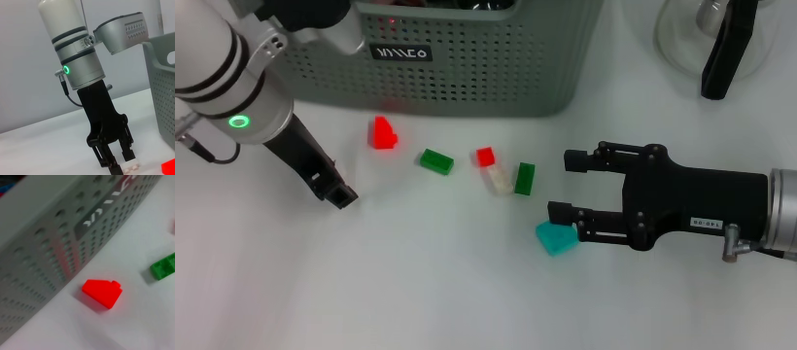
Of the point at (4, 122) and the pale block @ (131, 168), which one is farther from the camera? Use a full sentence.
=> Of the pale block @ (131, 168) and the point at (4, 122), the camera is farther from the point at (4, 122).
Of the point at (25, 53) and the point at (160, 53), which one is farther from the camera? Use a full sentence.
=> Of the point at (160, 53) and the point at (25, 53), the camera is farther from the point at (25, 53).
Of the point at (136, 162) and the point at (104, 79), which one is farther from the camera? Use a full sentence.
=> Of the point at (104, 79) and the point at (136, 162), the camera is farther from the point at (104, 79).
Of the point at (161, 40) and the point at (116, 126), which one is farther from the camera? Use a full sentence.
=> Of the point at (116, 126) and the point at (161, 40), the camera is farther from the point at (161, 40).
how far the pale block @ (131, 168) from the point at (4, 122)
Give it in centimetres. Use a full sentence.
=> The vector from the pale block @ (131, 168) to the point at (4, 122) has a length of 47.8 cm.
